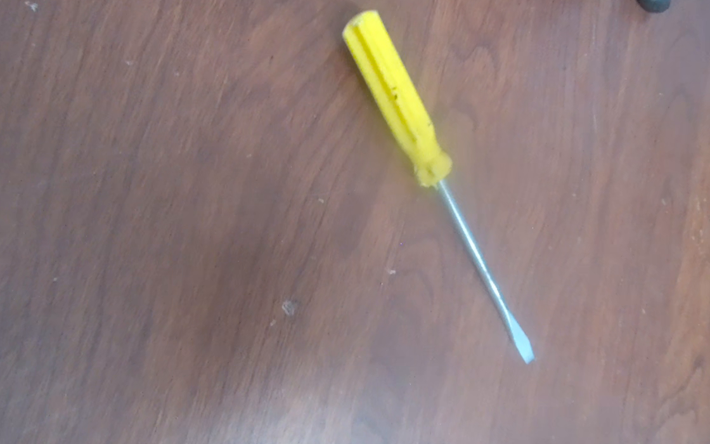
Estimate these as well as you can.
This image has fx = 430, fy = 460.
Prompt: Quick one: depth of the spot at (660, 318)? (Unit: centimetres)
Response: 23.0 centimetres

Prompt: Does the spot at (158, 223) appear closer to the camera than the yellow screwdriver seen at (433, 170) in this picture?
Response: Yes

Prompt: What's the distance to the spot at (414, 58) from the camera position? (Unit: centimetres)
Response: 19.2 centimetres

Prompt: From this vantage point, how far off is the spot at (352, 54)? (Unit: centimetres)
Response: 17.4 centimetres

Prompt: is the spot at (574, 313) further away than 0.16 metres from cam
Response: Yes

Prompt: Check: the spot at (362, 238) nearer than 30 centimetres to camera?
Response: Yes

